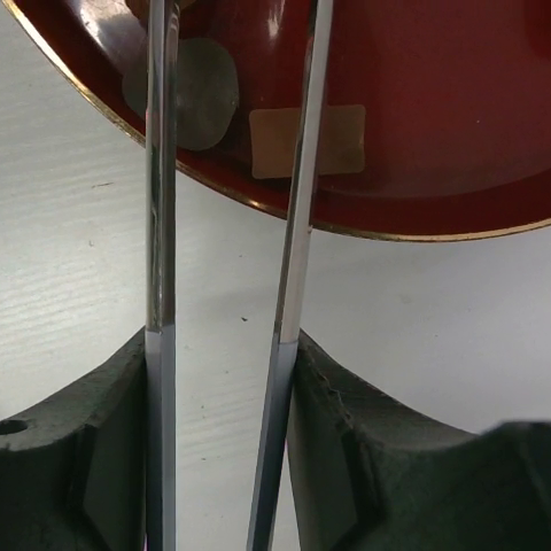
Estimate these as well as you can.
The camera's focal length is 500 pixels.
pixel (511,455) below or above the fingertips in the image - below
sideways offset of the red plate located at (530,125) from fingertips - right 0.11 m
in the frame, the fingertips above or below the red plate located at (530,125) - below
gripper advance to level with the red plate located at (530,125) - 0.07 m
